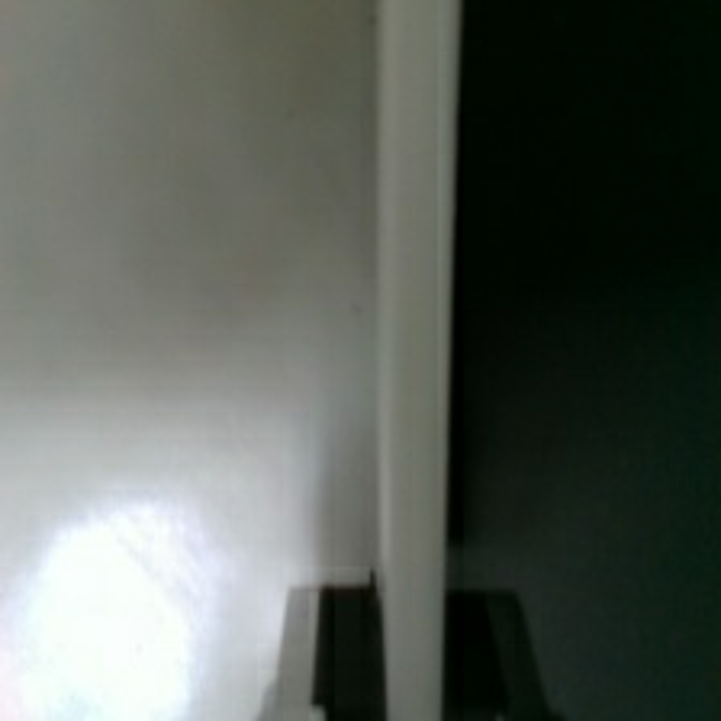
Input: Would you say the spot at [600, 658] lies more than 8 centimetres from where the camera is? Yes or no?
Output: yes
